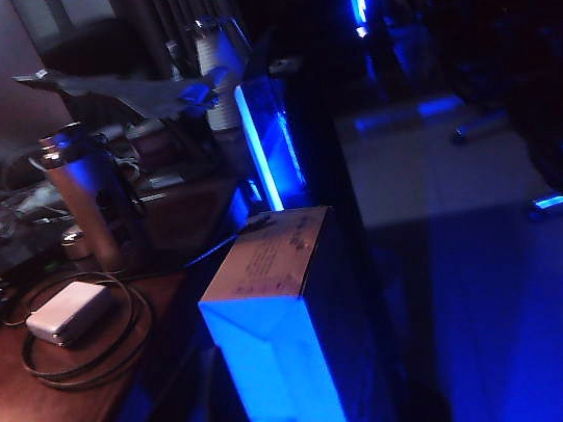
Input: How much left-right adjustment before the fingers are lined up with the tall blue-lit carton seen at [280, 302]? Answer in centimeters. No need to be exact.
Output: 3 centimeters to the right
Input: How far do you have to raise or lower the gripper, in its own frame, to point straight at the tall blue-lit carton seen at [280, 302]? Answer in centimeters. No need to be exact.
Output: 26 centimeters down
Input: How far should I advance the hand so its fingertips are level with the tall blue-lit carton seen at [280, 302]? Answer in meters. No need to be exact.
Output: 0.25 meters
